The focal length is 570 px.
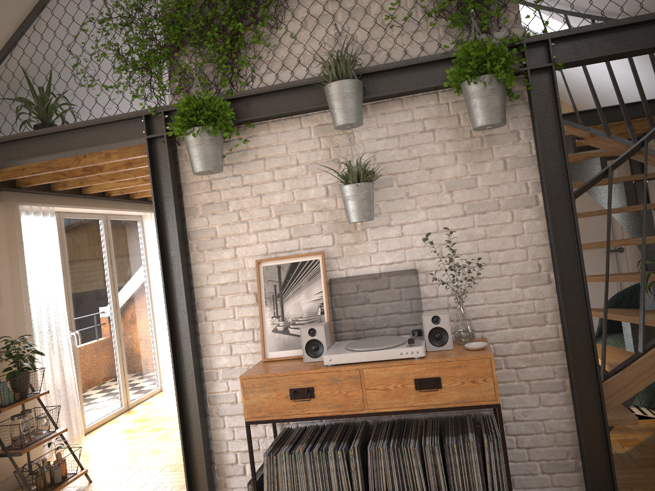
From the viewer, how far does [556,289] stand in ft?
9.89

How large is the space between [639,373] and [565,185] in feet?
3.58

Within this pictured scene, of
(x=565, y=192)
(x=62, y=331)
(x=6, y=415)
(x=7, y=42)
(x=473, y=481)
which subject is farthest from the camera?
(x=62, y=331)

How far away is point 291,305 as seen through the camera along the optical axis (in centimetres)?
323

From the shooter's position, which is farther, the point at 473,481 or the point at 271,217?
the point at 271,217

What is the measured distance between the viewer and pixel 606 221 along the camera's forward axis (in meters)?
7.38

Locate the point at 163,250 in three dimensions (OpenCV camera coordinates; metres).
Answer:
(-0.99, 0.18, 3.42)

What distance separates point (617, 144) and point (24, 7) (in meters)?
4.65

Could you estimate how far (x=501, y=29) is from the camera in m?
3.11

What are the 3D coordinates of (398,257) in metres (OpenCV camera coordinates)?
(0.40, 0.21, 3.20)

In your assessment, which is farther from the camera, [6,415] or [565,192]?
[6,415]

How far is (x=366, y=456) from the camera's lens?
9.68 feet

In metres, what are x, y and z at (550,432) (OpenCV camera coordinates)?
(1.19, 1.13, 3.03)

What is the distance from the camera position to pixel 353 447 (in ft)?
9.15

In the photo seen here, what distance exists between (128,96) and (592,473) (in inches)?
180

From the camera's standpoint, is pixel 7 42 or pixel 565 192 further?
pixel 7 42

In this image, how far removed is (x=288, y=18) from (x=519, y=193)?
5.49 ft

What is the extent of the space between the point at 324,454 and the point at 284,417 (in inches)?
10.6

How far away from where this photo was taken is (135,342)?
6.79 meters

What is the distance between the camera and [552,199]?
3.00 metres

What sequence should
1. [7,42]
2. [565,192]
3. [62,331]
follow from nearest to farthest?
[565,192] → [7,42] → [62,331]

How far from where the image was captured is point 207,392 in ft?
11.2

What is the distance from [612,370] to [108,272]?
5.23 m
